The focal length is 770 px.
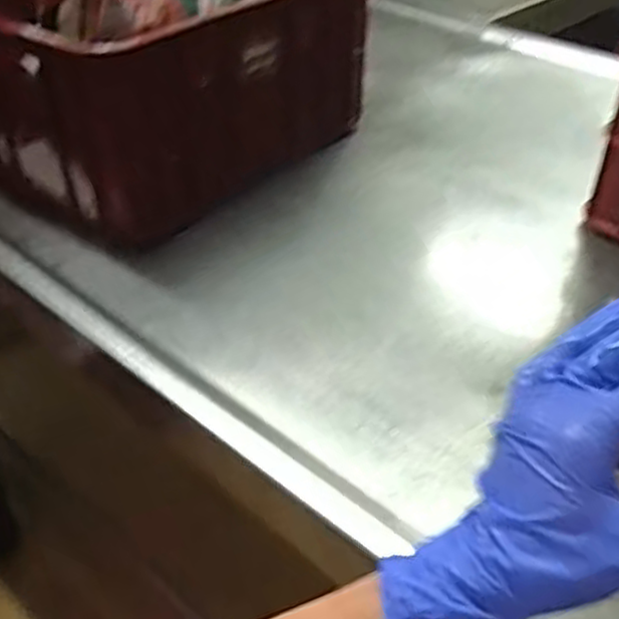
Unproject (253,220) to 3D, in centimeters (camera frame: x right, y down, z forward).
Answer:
(-7.5, -11.9, 101.5)

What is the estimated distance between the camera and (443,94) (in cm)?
135.2

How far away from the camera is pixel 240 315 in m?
0.868

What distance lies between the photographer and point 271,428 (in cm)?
75.0

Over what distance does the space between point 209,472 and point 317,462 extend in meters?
1.082

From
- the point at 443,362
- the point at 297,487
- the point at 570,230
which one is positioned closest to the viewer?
the point at 297,487

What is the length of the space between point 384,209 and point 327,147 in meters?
0.195

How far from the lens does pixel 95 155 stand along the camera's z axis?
1017 mm

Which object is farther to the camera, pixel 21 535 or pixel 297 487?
pixel 21 535

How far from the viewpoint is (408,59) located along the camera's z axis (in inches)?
58.46

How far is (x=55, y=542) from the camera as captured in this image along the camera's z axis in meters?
1.688

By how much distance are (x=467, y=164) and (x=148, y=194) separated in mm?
470

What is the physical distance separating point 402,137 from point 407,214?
0.197 m

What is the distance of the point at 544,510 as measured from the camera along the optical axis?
28.9cm

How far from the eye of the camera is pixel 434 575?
12.36 inches

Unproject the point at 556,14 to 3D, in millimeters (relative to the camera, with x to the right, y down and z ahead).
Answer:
(582, -695, 1767)

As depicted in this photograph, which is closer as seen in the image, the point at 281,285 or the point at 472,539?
the point at 472,539

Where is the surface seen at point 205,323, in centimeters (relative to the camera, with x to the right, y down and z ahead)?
(-11.7, 1.5, 86.3)

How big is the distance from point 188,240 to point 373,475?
16.50 inches

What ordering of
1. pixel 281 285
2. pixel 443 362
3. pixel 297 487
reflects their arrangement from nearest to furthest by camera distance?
pixel 297 487, pixel 443 362, pixel 281 285

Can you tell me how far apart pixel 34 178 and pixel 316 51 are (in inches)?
16.78

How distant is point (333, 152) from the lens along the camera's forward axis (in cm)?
117.8

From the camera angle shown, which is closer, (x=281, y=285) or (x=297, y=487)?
(x=297, y=487)
